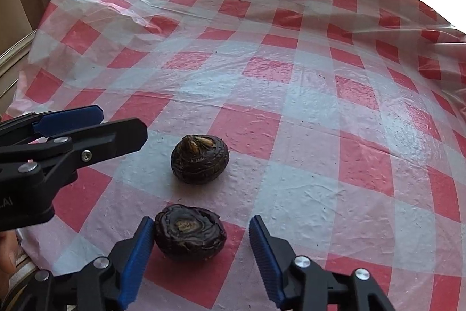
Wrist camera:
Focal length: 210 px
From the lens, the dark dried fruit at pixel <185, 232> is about 0.11m away.
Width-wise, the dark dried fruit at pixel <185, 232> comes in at 0.04m.
